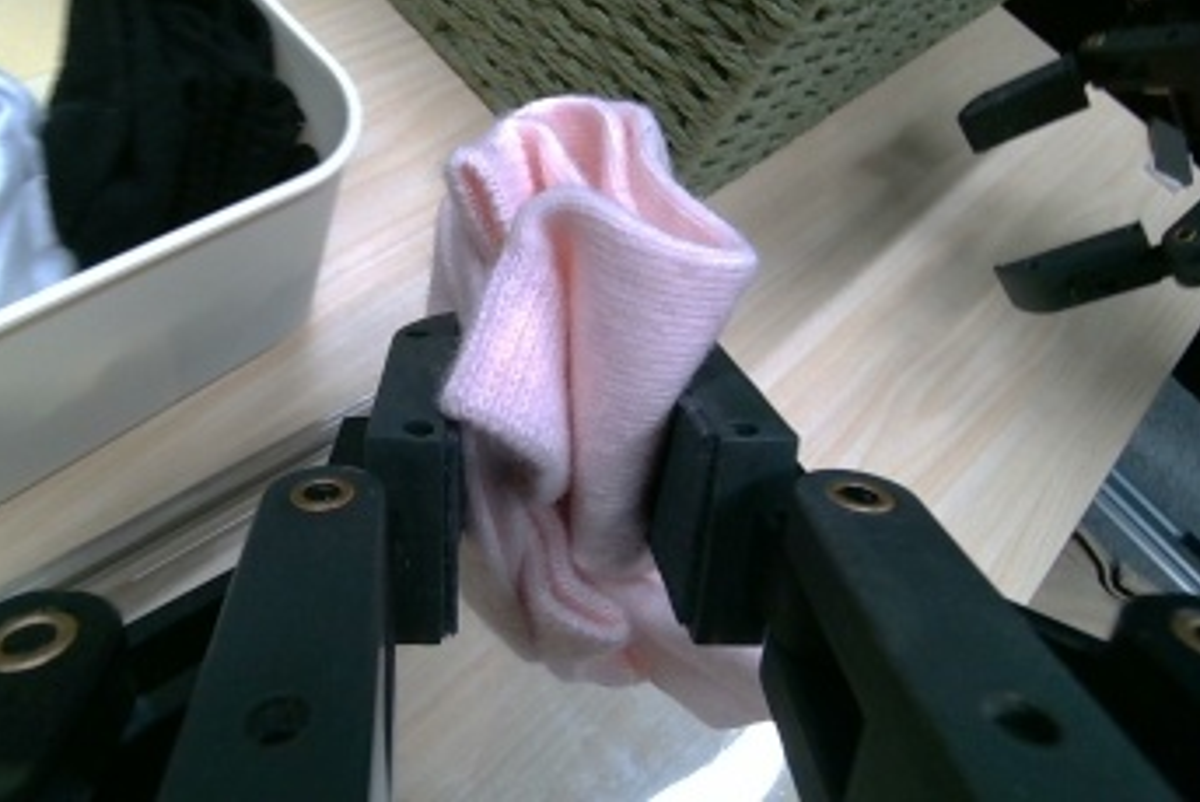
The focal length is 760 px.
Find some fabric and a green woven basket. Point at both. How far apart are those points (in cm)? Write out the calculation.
Fabric: at (173, 110), depth ≈ 15.1 cm
Green woven basket: at (739, 43), depth ≈ 20.2 cm
Gap in the image plane ≈ 13.5 cm
Depth gap = 20.2 - 15.1 = 5.1 cm
Total distance = sqrt(gap in the image plane^2 + depth gap^2) = sqrt(13.5^2 + 5.1^2) = 14.4 cm
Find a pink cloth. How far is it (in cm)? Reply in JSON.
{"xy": [593, 267], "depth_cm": 8.3}
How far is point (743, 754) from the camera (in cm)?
19.8
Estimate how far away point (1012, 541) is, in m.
0.259
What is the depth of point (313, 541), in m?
0.067
